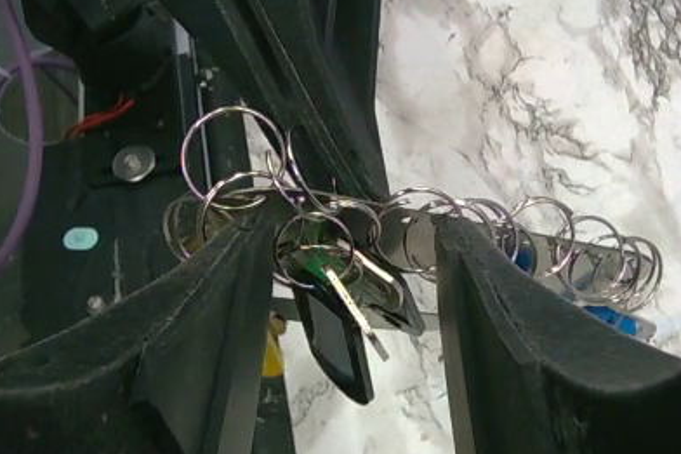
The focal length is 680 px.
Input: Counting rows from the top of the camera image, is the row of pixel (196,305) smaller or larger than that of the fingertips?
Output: larger
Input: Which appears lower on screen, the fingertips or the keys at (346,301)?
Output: the keys at (346,301)
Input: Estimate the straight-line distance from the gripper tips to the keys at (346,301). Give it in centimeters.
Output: 2.0 centimeters
